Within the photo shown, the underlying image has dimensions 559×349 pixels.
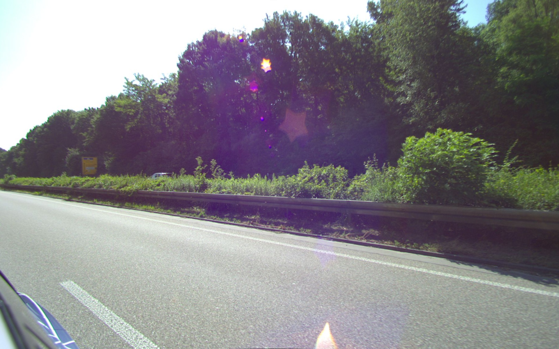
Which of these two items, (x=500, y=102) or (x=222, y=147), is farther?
(x=222, y=147)

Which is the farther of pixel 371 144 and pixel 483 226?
pixel 371 144

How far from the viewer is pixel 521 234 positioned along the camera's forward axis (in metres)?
5.72

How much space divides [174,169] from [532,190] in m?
43.7

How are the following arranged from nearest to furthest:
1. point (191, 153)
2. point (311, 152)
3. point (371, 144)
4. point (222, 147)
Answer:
point (371, 144), point (311, 152), point (222, 147), point (191, 153)

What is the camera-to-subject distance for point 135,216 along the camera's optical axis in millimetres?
11477

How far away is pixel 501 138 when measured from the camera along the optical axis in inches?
714

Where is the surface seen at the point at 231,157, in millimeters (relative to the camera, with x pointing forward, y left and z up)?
(35803, 5384, 1907)

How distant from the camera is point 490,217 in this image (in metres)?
5.12

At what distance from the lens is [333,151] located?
26.6 meters

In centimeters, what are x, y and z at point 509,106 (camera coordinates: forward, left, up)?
(1761, -1424, 397)

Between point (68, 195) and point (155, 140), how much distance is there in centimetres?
3370

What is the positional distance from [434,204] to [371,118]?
19.6 meters

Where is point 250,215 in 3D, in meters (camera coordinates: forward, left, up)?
(9.48, 0.80, -1.32)

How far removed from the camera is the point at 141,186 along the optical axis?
14.7 m

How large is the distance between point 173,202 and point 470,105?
21646 millimetres

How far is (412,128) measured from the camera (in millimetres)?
21851

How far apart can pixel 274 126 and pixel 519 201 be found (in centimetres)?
2860

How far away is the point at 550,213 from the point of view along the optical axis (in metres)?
4.57

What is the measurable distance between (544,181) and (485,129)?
15744mm

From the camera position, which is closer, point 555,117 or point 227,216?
point 227,216

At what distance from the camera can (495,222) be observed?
16.5 feet

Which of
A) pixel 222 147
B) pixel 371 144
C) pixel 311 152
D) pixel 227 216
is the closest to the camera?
pixel 227 216
